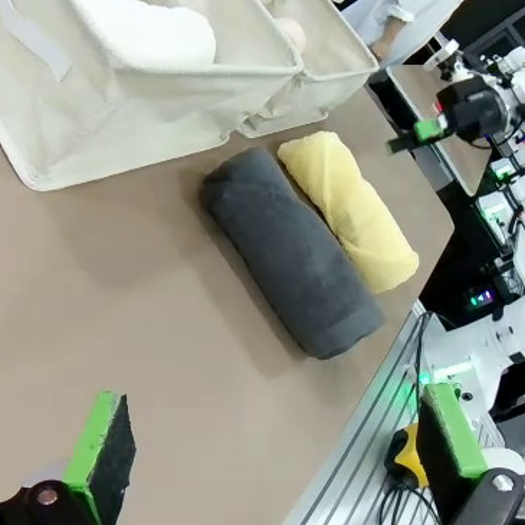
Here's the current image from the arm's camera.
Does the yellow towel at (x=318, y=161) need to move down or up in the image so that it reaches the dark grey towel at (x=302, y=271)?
down
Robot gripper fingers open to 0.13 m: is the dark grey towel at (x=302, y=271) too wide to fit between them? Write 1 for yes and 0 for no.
0
